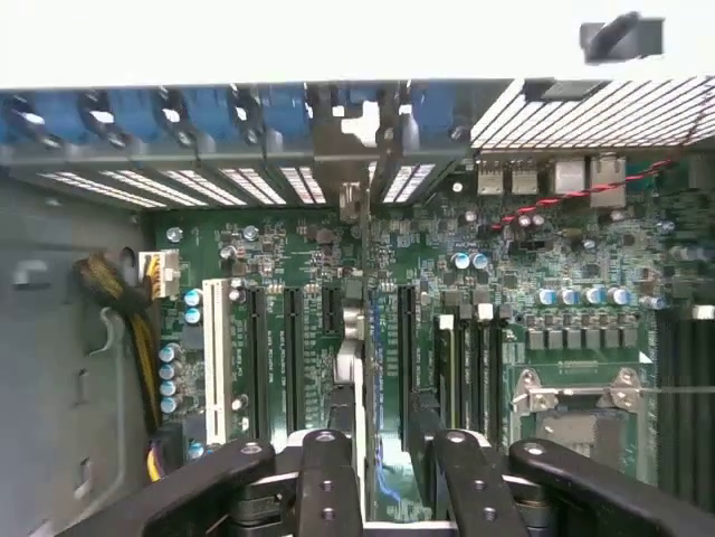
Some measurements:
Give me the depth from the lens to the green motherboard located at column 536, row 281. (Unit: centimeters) Approx. 24.2 centimeters.
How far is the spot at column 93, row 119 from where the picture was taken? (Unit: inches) Approx. 4.9 inches.
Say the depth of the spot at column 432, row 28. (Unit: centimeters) Approx. 9.1 centimeters.
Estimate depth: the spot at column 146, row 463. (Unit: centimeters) Approx. 23.5 centimeters.
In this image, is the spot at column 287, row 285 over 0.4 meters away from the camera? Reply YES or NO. NO.
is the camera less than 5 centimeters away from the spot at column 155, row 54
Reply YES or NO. NO.
